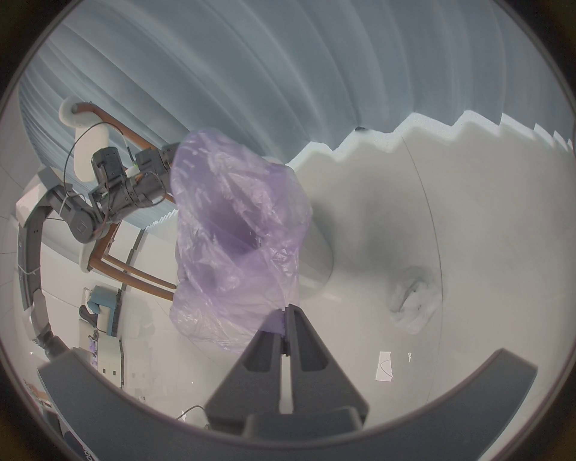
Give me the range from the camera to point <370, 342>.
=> 22.4 cm
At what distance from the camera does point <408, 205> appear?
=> 30.6 cm
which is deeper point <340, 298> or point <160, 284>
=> point <160, 284>
